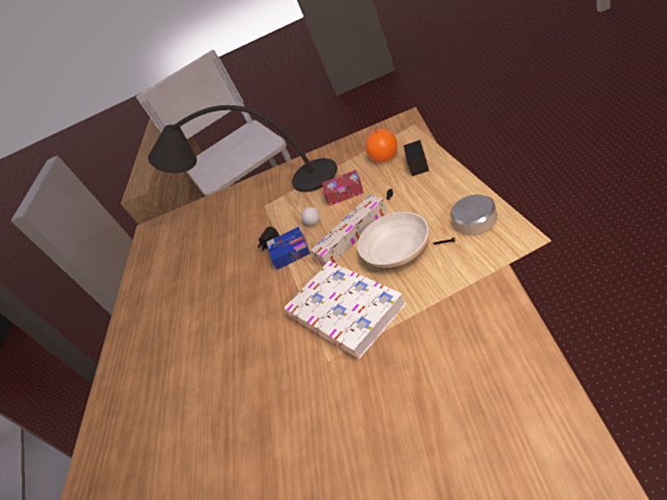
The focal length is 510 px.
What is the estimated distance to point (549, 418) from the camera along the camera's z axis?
0.685 m

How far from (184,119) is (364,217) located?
0.513 meters

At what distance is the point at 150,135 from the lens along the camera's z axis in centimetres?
260.5

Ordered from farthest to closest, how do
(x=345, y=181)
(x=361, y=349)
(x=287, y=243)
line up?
(x=345, y=181), (x=287, y=243), (x=361, y=349)

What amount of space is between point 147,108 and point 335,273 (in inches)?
67.64

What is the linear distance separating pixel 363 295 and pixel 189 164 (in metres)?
0.632

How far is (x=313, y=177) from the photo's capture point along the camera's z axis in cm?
130.2

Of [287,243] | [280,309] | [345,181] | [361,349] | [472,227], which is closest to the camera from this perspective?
[361,349]

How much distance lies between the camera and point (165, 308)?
1.181 m

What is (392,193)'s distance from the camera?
1.150 meters

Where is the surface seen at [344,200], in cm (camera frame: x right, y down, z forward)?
(2.6, -11.8, 121.1)

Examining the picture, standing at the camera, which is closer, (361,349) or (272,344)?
(361,349)

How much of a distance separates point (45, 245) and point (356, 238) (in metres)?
1.408

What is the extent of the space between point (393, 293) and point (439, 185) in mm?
326

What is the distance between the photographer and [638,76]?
2422 mm

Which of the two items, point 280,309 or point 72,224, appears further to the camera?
point 72,224

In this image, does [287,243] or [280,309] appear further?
[287,243]

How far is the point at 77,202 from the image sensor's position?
2.167 metres

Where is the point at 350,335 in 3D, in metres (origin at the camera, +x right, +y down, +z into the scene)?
(0.030, 0.148, 0.877)

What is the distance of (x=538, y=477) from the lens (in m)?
0.640

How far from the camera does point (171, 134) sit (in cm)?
124.3

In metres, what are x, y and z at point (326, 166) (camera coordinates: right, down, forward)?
(-0.018, -0.217, 1.316)

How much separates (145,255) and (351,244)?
24.69 inches
